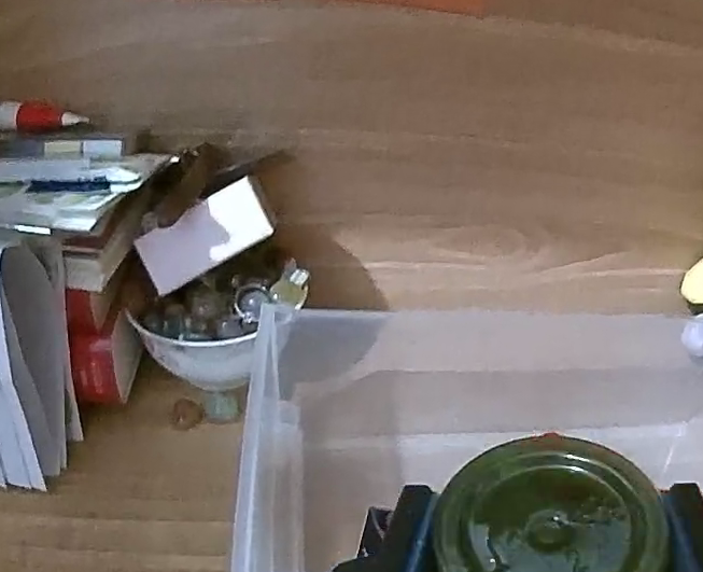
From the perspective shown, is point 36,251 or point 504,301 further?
point 504,301

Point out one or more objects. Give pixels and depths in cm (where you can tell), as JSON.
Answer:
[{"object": "clear plastic bin", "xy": [264, 490]}, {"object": "bowl", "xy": [204, 353], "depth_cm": 34.3}]

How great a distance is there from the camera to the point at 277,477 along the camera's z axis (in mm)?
286

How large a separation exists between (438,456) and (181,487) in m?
0.138

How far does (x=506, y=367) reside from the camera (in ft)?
1.116

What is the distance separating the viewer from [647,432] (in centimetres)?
35.9

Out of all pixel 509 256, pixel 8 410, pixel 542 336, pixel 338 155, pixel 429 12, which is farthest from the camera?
pixel 509 256

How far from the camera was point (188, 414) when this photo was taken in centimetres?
36.1

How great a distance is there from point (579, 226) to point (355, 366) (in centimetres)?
20.1

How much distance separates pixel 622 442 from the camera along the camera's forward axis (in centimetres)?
35.0

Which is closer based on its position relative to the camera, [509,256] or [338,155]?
[338,155]

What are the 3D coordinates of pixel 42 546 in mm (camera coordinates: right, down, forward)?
(-159, 117, 281)

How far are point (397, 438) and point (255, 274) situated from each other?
12.4cm

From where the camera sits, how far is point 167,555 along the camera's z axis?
283 mm

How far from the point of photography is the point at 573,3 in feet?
1.197

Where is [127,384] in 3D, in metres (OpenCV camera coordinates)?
(-0.132, 0.052, 0.366)

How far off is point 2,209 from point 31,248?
2.4 cm

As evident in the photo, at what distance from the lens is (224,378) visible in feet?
1.178
